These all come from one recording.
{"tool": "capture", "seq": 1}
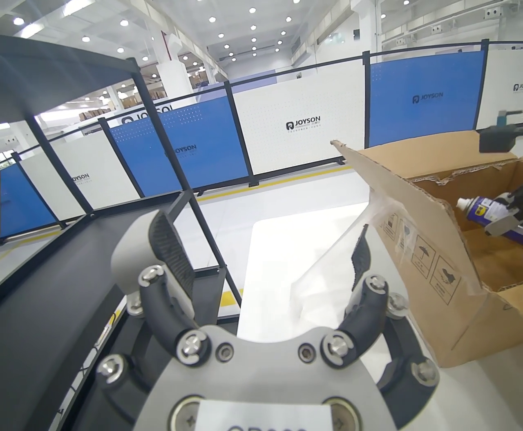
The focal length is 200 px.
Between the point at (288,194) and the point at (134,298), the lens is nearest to the point at (134,298).
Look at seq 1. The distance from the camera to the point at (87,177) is 2.31 m.
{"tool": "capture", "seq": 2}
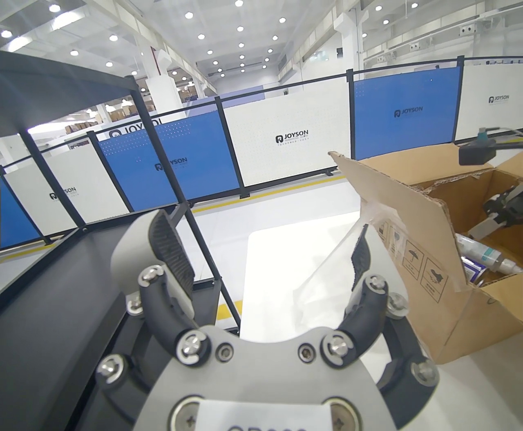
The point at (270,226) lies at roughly 1.87 m from the camera.
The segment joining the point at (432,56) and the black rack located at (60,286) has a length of 6.47 m.
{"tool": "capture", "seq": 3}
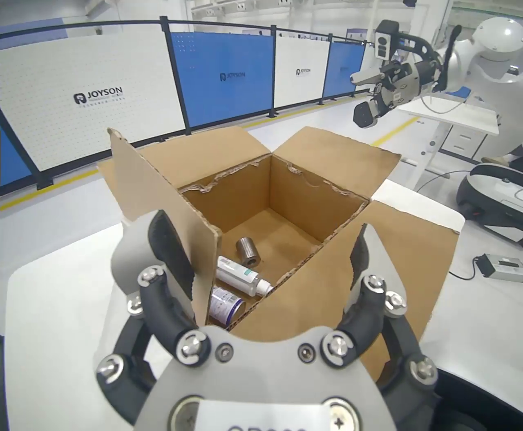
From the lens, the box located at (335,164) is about 0.38 m away.
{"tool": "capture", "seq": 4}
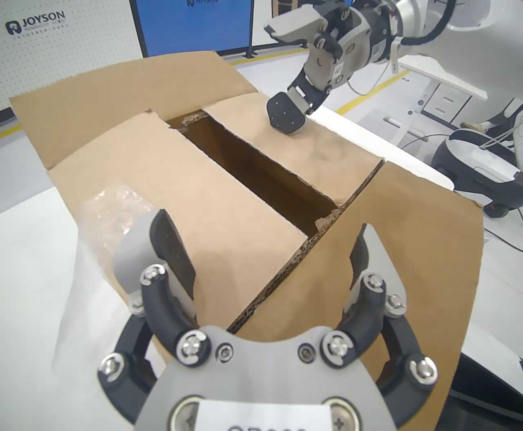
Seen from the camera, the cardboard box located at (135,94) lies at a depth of 0.24 m.
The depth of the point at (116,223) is 0.15 m.
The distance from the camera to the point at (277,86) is 2.25 m.
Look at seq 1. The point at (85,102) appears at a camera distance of 2.84 m.
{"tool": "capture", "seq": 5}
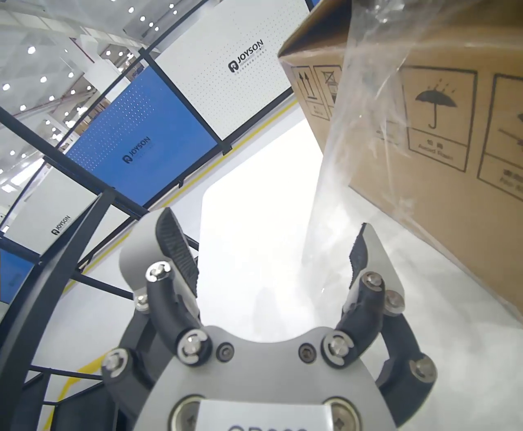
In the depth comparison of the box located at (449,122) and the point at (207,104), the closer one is the box located at (449,122).
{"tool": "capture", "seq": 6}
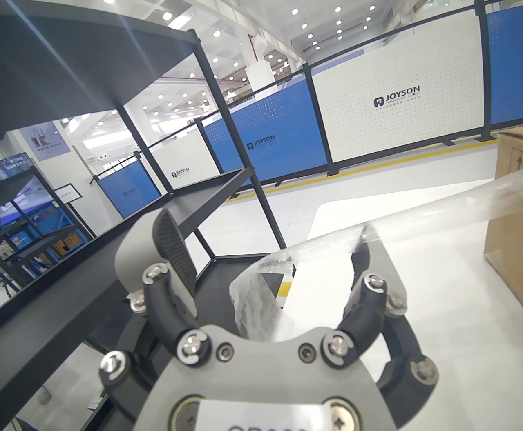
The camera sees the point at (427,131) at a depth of 1.84 m.
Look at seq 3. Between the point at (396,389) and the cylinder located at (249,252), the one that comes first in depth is the point at (396,389).
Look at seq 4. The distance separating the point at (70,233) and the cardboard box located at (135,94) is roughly 0.25 m.
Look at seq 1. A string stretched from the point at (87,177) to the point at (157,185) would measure 0.86 m.
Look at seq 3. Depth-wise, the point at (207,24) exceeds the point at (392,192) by 1.36 m.
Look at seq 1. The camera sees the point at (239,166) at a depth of 2.46 m.
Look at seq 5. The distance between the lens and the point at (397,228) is 0.19 m.
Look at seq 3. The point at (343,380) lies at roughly 0.05 m from the camera.
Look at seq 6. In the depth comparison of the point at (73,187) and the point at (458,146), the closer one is the point at (458,146).
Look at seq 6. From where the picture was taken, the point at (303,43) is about 4.38 m away.
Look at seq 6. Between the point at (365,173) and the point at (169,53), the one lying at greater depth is the point at (365,173).
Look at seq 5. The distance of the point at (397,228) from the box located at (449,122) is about 0.14 m.
